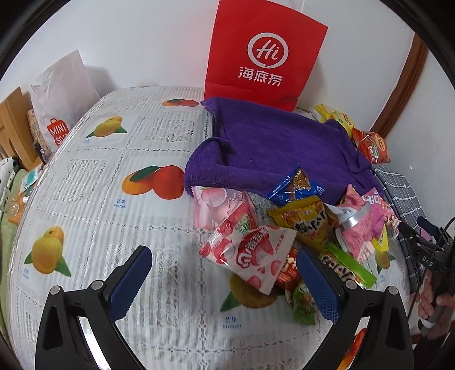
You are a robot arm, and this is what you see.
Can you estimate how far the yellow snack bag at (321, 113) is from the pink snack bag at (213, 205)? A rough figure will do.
About 45 centimetres.
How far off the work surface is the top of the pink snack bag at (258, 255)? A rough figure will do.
About 3 centimetres.
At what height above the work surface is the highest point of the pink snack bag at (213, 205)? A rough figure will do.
About 2 centimetres.
